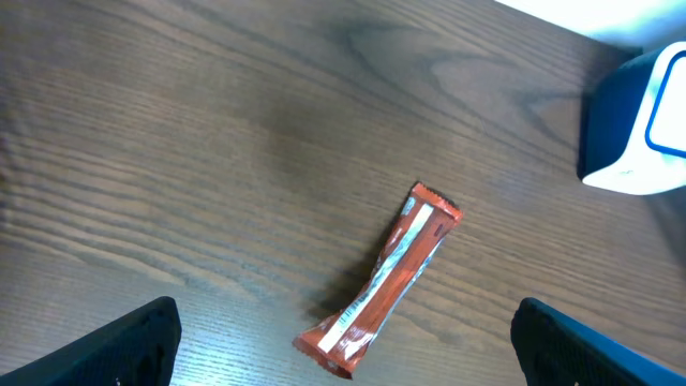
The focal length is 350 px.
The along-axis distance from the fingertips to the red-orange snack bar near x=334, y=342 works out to 4.4 in.
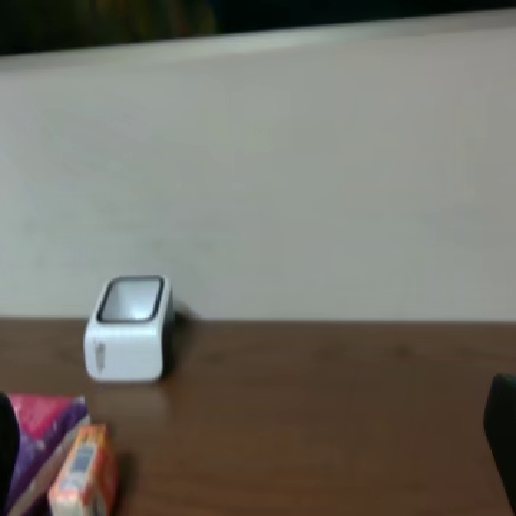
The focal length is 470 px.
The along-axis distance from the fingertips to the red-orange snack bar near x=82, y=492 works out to 5.5 in.
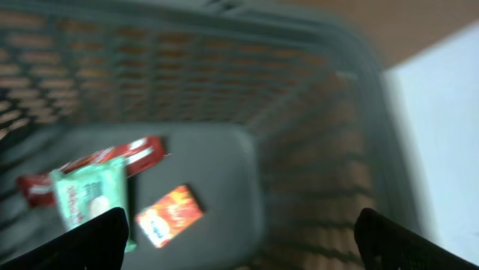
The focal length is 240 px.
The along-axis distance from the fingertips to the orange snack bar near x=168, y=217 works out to 7.6 in.
